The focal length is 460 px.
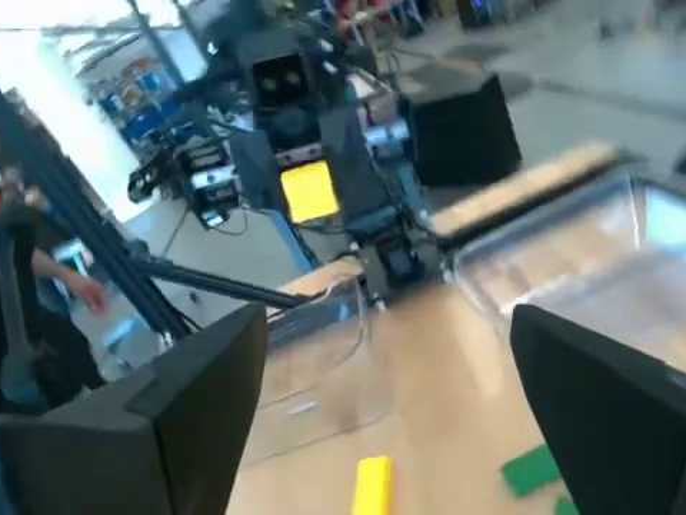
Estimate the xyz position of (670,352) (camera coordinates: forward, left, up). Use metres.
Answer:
(0.425, -0.304, -0.088)

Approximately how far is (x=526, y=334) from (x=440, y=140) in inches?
100.10

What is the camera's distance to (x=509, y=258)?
2.121 ft

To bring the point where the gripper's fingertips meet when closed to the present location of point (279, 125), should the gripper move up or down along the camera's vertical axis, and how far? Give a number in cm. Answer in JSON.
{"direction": "up", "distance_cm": 12.2}

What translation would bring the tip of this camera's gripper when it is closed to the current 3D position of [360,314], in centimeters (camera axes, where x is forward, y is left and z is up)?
(57.8, -1.6, -6.6)

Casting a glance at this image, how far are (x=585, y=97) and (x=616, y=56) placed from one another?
0.721 metres

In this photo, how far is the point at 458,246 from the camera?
71.8cm

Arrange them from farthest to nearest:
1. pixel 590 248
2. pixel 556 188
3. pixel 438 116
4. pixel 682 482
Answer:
pixel 438 116
pixel 556 188
pixel 590 248
pixel 682 482

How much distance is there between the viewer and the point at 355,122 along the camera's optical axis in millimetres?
384

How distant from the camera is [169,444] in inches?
2.66

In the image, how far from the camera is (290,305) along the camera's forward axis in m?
0.704

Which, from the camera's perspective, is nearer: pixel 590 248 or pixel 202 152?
pixel 202 152

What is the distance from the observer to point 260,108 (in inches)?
14.28

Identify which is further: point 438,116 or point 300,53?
point 438,116

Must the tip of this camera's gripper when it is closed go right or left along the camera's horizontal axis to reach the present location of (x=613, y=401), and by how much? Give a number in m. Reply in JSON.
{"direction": "right", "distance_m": 0.032}

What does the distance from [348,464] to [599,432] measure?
452 millimetres

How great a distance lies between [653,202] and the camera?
489 millimetres

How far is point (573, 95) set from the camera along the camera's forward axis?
3085 millimetres

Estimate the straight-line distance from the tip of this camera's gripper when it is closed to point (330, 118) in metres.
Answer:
0.292

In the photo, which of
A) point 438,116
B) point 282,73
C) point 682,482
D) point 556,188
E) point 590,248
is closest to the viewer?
point 682,482

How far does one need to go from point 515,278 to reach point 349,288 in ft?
0.797

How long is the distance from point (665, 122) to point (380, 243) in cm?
232.7

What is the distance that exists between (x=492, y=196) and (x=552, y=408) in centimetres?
74.4

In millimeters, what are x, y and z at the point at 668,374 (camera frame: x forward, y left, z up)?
(70, -50, -18)

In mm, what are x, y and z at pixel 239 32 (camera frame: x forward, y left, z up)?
(387, 88, 190)

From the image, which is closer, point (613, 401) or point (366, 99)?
point (613, 401)

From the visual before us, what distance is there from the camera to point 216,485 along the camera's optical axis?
0.086m
